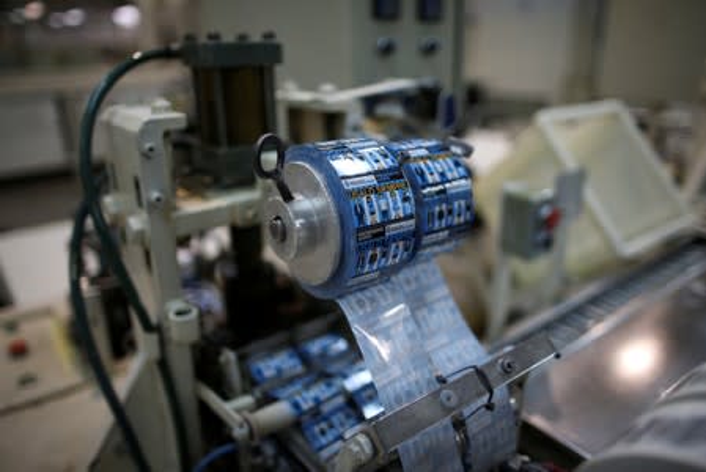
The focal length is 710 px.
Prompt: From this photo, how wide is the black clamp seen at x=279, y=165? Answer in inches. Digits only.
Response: 1.3

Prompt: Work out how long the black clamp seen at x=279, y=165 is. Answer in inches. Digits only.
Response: 3.0

